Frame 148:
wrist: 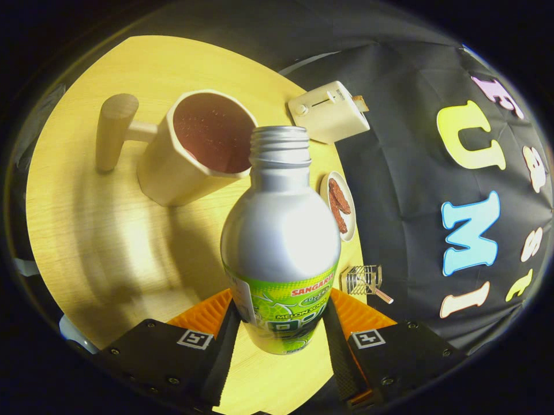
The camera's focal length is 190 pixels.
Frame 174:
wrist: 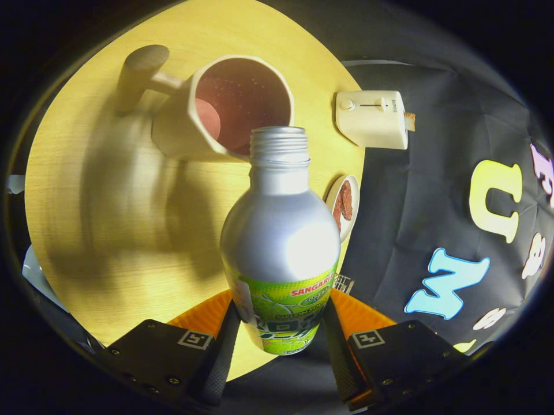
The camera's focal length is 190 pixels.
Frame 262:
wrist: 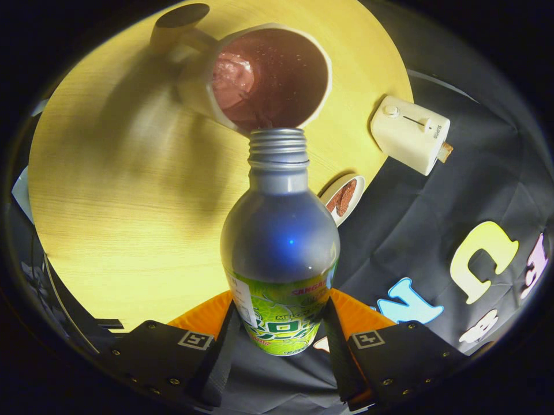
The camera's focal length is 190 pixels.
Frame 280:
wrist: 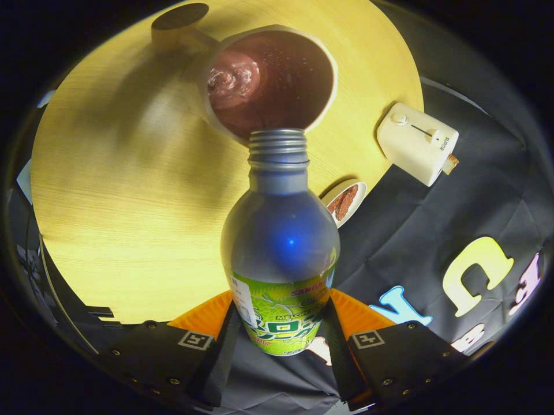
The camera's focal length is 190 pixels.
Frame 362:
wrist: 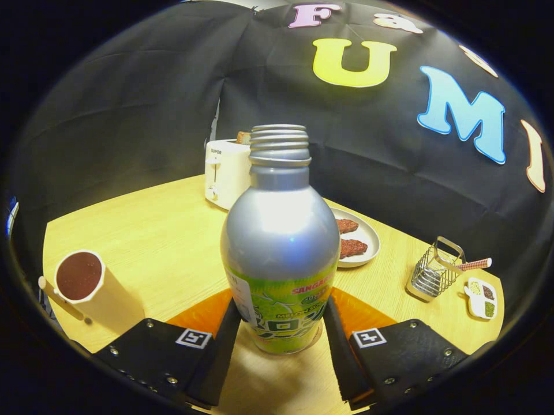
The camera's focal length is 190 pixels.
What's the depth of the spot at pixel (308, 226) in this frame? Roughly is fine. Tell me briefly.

About 0.08 metres from the camera.

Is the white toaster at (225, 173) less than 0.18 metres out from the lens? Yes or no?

No.

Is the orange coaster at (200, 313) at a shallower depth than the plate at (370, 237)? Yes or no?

Yes.

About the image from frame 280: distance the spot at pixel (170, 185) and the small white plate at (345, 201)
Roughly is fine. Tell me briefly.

I'd say 0.41 metres.

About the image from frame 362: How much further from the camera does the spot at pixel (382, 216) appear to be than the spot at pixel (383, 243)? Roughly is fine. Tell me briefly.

That's about 0.15 metres.

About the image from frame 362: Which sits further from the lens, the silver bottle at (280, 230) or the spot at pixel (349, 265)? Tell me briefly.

The spot at pixel (349, 265) is further away.

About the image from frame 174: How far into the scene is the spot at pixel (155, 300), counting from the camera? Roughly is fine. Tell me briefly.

Approximately 0.18 metres.

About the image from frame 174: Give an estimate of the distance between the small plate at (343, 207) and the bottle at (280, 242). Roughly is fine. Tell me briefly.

Somewhere around 0.44 metres.

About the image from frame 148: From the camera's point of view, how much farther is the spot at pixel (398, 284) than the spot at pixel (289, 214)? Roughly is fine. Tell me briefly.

0.50 metres behind.

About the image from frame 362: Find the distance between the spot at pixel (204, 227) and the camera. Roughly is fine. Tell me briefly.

Somewhere near 0.37 metres.

